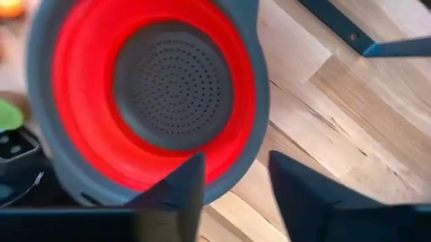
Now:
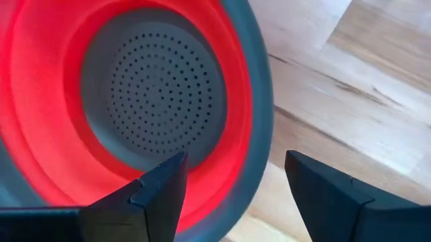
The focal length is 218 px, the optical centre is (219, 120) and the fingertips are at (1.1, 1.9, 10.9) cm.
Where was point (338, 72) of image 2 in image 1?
[312, 102]
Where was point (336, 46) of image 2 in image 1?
[314, 84]
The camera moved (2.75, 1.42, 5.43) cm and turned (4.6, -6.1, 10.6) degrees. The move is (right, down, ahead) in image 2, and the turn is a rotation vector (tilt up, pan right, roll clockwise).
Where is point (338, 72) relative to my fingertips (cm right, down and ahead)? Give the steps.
Same point in image 1: (312, 102)
Lens distortion: small
With the camera's turn undone = (312, 102) rotated by (-4.6, 6.1, -10.6) degrees = (336, 99)
Disparity in y = 99 − 72 = 27 px
Pixels from centre = 99 − 120 = -21 px
Depth = (focal length × move down − pixels from centre × move ahead) ÷ disparity = (218 × 1.42 − (-21) × 5.43) ÷ 27 = (309.56 − (-114.03)) ÷ 27 = 423.59 ÷ 27 = 15.7 cm
Right of the camera = (x − centre x) × depth ÷ focal length = (338 − 219) × 15.7 ÷ 218 = 8.6 cm
Down from the camera = (y − centre y) × depth ÷ focal length = (72 − 120) × 15.7 ÷ 218 = -3.5 cm
Offset = (right, down, depth) − fingertips = (8.6, -3.5, 15.7) − (1.1, 1.9, 10.9) = (7.5, -5.4, 4.8) cm
If I closed now, would that point be between the fingertips? no
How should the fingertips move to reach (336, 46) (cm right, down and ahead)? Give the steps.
Same point in image 1: (314, 84)
Lens distortion: small
With the camera's turn undone = (314, 84) rotated by (-4.6, 6.1, -10.6) degrees = (334, 81)
Disparity in y = 81 − 46 = 35 px
Pixels from centre = 81 − 120 = -39 px
Depth = (focal length × move down − pixels from centre × move ahead) ÷ disparity = (218 × 1.42 − (-39) × 5.43) ÷ 35 = (309.56 − (-211.77)) ÷ 35 = 521.33 ÷ 35 = 14.9 cm
Right of the camera ≈ 8.1 cm
Down from the camera ≈ -5.2 cm
Offset = (right, down, depth) − fingertips = (8.1, -5.2, 14.9) − (1.1, 1.9, 10.9) = (7.0, -7.1, 4.0) cm
If I closed now, would that point be between the fingertips? no
